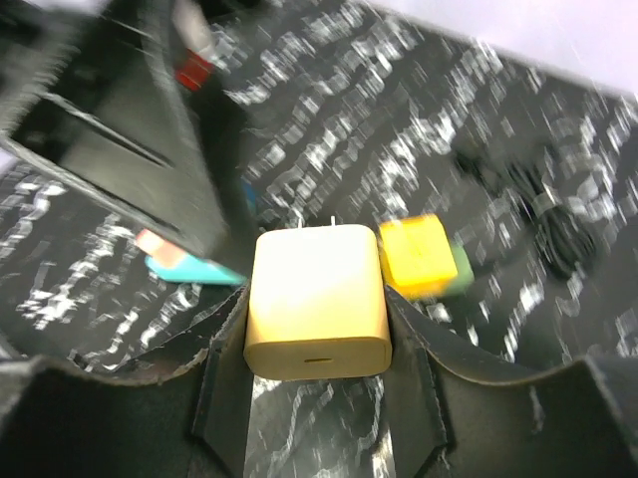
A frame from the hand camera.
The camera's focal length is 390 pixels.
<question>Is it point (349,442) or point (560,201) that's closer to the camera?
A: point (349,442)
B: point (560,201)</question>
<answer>A</answer>
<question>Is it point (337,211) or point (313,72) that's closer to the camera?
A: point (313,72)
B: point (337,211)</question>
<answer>B</answer>
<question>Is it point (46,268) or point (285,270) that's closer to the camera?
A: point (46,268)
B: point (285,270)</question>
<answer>B</answer>
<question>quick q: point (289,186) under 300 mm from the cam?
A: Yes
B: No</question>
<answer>B</answer>
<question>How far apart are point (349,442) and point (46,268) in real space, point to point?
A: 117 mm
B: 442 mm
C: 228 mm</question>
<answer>B</answer>
